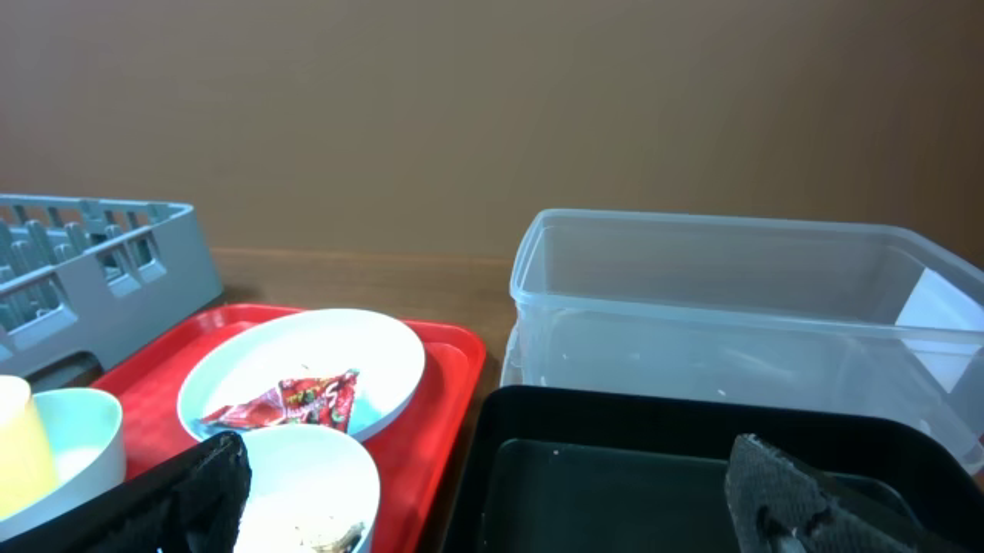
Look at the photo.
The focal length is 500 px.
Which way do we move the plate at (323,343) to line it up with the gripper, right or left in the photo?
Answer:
right
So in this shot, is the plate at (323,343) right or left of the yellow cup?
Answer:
right
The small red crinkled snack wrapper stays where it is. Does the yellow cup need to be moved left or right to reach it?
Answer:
right
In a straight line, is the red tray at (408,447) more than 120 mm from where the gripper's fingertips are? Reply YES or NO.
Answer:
YES
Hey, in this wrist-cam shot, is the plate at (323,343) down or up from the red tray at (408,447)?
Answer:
up
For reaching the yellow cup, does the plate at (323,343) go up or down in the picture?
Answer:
down
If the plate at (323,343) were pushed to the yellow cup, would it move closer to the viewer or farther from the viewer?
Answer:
closer
